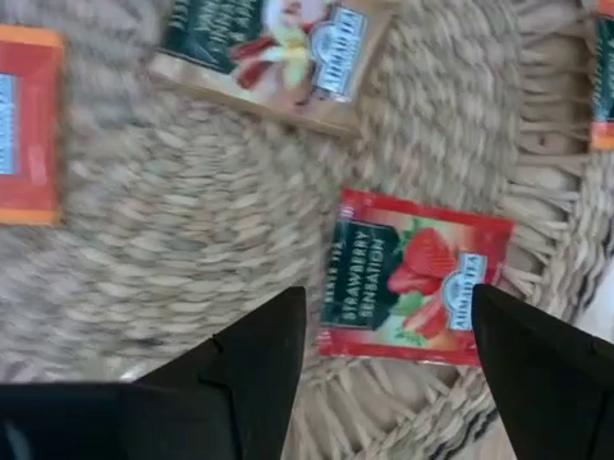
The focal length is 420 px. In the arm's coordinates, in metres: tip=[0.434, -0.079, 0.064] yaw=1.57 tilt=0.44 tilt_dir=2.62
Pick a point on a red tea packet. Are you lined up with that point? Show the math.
Red tea packet: at (409, 276)
Where the gripper would land: (350, 286)
Gap right in the picture ≈ 0.024 m
Gap up in the picture ≈ 0.004 m
Picture right, in the arm's axes = (cos(yaw), sin(yaw)) = (cos(1.57), sin(1.57)) = (0.001, 1.000)
Picture up, in the arm's axes = (-sin(yaw), cos(yaw)) = (-1.000, 0.001)
Move = gap right · picture right + gap up · picture up = 0.024 · (0.001, 1.000) + 0.004 · (-1.000, 0.001) = (-0.004, 0.024) m
New position = tip + move = (0.434, -0.079) + (-0.004, 0.024) = (0.430, -0.055) m
Length of the move = √((-0.004)² + 0.024²) = 0.024 m
Lined up (within 0.02 m)? 0.024 ≥ 0.02, so no
